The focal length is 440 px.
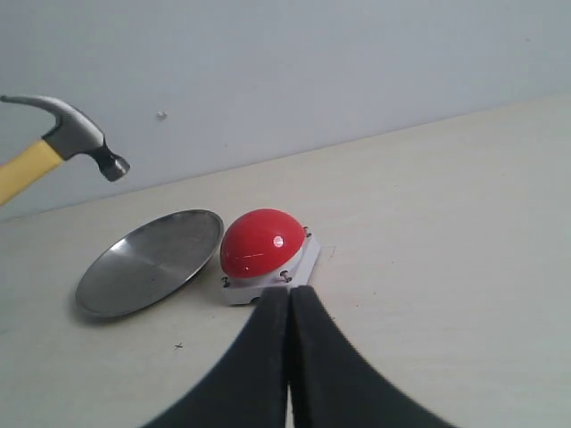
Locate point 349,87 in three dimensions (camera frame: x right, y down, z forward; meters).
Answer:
(0.097, -0.164, 0.654)

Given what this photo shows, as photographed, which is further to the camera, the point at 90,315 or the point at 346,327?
the point at 90,315

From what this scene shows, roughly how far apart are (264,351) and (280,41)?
1.999 feet

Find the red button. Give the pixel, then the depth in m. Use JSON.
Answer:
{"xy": [261, 242], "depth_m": 0.424}

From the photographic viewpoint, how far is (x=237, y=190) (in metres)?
0.701

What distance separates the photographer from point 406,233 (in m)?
0.459

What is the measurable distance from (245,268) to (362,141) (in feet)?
1.138

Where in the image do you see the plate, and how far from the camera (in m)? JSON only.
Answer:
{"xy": [152, 261], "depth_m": 0.609}

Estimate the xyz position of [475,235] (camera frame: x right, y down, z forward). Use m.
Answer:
(0.181, 0.036, 0.419)

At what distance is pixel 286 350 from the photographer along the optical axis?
0.096 meters

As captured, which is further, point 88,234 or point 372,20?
point 88,234

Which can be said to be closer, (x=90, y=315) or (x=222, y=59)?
(x=90, y=315)

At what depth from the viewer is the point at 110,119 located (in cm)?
78.3

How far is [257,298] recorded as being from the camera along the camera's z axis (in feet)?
1.465

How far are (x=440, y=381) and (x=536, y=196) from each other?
0.760 ft

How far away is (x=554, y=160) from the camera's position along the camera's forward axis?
47.8 cm

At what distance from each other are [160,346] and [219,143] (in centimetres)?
39.7

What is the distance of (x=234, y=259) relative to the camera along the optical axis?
43.2 cm

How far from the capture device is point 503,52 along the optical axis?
58.3cm
